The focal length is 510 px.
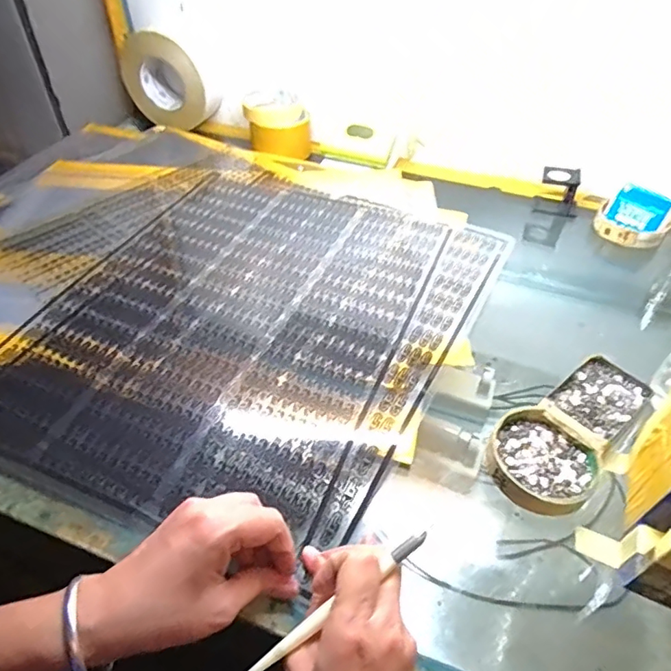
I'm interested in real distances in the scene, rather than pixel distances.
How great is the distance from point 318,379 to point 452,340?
134 millimetres

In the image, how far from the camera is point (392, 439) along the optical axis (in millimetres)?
406

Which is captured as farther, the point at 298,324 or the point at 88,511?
the point at 298,324

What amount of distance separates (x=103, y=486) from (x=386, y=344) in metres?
0.264

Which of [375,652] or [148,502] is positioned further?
[148,502]

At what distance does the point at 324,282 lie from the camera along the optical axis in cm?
54.6

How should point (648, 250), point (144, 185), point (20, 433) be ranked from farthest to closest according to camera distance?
point (144, 185) > point (648, 250) > point (20, 433)

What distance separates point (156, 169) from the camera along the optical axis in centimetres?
72.8

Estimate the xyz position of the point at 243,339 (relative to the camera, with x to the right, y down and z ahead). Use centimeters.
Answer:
(-8.7, 0.4, 48.0)

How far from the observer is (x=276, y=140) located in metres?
0.747

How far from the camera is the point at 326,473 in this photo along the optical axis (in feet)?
1.278

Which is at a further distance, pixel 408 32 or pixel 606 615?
pixel 408 32

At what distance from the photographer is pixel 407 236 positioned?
60.4 cm

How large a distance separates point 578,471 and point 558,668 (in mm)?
407

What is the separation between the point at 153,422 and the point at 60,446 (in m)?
0.072

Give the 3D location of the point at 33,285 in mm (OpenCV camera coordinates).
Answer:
(-321, -54, 544)

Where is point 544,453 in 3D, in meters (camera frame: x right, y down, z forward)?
(0.165, 0.093, 0.404)

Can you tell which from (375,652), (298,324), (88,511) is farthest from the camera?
(298,324)

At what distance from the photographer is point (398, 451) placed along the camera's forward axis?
1.311 ft

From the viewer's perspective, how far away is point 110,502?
0.379 m

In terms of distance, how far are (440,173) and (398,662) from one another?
0.604 metres

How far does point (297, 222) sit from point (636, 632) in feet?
2.130

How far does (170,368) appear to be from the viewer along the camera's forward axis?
1.506 ft
